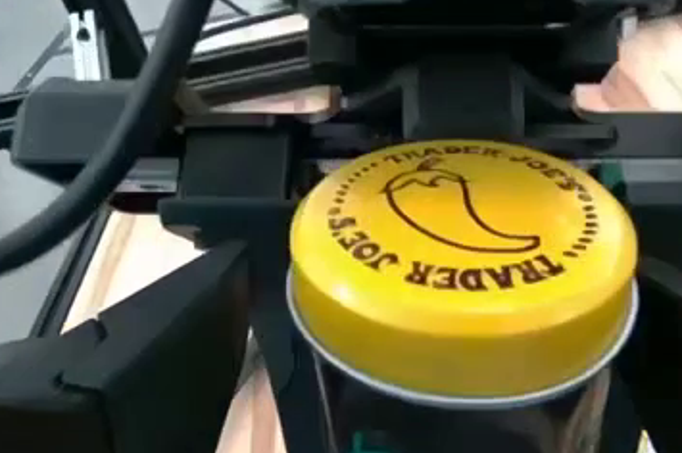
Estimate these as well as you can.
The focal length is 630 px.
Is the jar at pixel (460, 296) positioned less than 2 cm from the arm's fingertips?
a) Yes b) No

b

